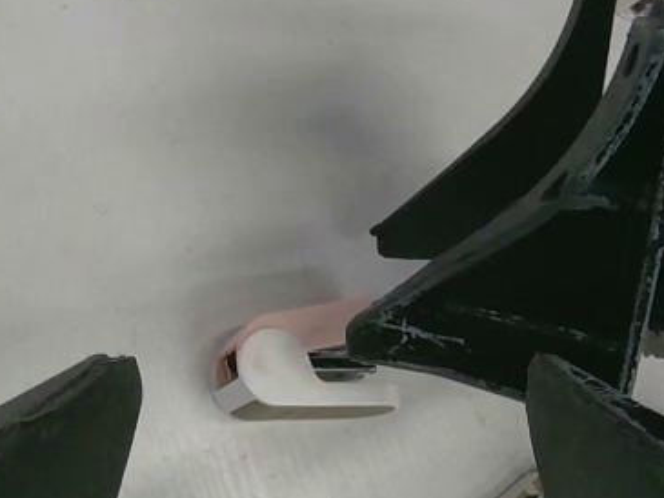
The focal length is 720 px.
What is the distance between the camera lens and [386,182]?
0.32m

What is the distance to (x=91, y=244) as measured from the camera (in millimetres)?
243

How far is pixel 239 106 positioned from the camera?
11.59 inches

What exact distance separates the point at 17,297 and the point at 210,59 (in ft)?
0.42

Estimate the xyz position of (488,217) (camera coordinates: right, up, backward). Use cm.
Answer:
(5.9, 1.2, -26.9)

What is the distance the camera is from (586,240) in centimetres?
17.8

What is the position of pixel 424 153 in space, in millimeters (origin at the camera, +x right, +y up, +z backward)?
(43, 44, -337)

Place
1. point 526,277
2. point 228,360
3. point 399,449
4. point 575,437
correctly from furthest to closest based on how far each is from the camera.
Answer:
point 399,449, point 228,360, point 526,277, point 575,437

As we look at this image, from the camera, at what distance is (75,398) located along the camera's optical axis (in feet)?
0.38

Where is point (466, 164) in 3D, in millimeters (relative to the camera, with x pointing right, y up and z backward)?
(49, 31, -263)

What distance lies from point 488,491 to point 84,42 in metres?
0.24

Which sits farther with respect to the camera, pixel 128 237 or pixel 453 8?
pixel 453 8

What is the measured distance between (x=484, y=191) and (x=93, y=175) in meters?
0.14

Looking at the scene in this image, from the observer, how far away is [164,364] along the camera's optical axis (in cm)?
24.0

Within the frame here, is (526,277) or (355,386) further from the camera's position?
(355,386)

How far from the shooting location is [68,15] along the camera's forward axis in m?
0.27

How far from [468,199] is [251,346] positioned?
0.10 metres

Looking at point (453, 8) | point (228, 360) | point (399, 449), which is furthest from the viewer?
point (453, 8)

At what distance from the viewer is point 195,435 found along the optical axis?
236 mm

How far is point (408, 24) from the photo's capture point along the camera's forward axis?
0.36 metres

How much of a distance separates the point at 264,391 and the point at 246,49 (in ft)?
0.51

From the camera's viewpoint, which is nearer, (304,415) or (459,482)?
(304,415)

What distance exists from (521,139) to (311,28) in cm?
12.4
